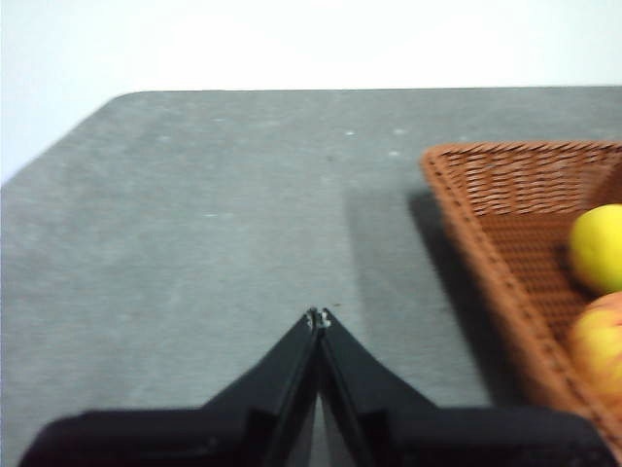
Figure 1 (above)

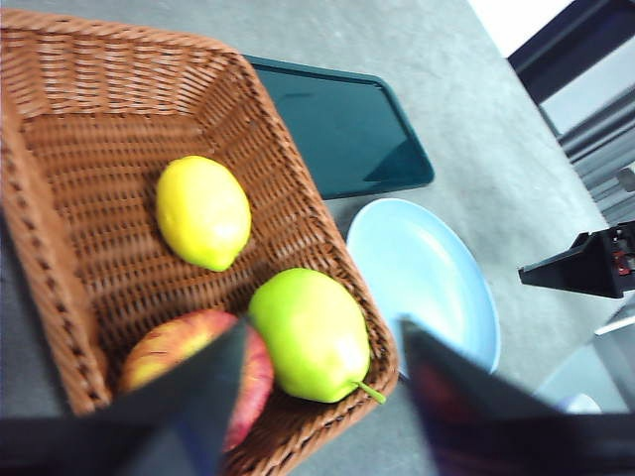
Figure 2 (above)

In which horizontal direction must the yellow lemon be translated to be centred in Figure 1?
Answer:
Left
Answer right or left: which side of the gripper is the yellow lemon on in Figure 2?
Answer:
Left
